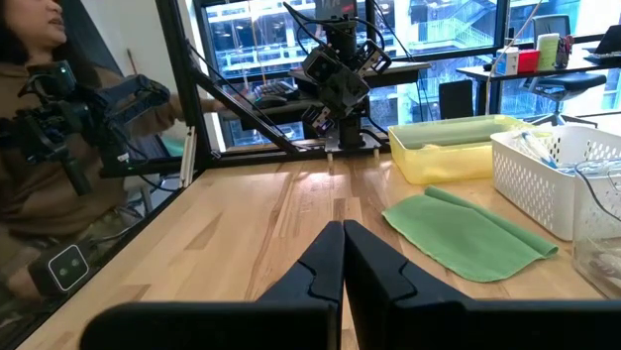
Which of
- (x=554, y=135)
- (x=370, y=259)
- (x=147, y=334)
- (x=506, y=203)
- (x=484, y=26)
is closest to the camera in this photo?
(x=147, y=334)

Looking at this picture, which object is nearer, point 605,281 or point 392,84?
point 605,281

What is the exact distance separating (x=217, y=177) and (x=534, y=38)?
12.015 ft

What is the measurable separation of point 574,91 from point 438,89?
4.182 ft

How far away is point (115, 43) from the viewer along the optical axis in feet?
10.541

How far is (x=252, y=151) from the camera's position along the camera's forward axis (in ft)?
2.705

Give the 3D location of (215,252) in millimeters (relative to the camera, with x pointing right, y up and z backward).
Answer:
(-130, -106, -441)

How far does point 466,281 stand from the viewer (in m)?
0.330

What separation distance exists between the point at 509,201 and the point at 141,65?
12.133 ft

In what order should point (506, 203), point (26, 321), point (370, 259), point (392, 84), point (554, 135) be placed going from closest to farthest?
1. point (370, 259)
2. point (26, 321)
3. point (506, 203)
4. point (554, 135)
5. point (392, 84)

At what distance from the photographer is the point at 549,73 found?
2060mm

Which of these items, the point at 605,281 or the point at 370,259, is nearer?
the point at 370,259

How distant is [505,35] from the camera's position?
324.3 centimetres

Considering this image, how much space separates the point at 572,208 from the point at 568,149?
20.3 cm

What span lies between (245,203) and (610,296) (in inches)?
19.35

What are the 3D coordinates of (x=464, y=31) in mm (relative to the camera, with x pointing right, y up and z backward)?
(1597, 1494, -3295)

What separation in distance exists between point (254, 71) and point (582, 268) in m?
3.606

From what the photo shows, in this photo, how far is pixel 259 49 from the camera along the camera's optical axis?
11.486 feet

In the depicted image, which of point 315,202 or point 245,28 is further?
point 245,28

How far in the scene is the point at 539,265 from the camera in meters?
0.336

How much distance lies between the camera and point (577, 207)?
13.35 inches

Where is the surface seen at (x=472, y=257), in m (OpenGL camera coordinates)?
(0.184, -0.093, -0.358)

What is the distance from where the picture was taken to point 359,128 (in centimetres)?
74.1
